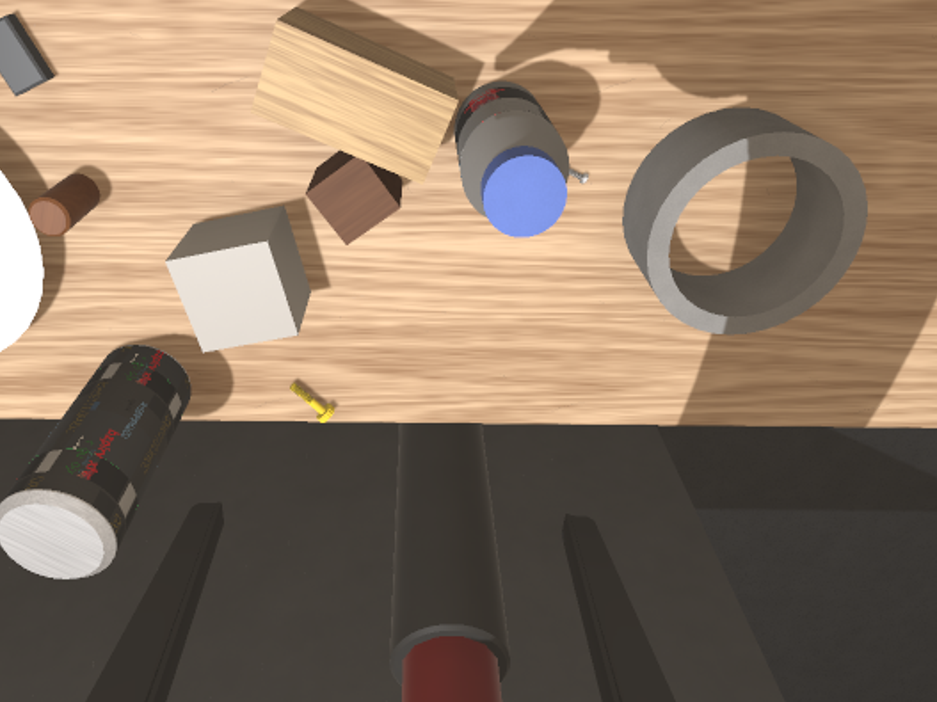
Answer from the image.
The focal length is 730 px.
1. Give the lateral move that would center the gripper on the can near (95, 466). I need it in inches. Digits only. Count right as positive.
-5
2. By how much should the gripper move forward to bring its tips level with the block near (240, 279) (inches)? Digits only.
9
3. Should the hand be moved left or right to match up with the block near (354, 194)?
left
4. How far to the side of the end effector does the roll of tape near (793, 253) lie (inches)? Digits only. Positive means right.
8
